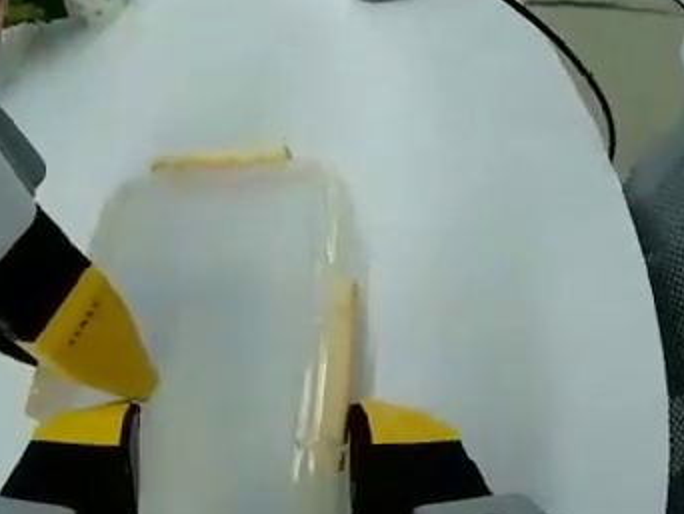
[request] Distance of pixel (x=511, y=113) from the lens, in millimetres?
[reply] Roughly 256 millimetres.
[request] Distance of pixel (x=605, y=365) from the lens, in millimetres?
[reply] Roughly 176 millimetres.
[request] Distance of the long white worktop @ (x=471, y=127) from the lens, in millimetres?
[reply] Roughly 255 millimetres.
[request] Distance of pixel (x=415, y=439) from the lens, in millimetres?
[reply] Roughly 94 millimetres.
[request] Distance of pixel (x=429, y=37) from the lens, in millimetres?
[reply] Roughly 306 millimetres.
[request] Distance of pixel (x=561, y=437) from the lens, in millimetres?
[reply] Roughly 165 millimetres.
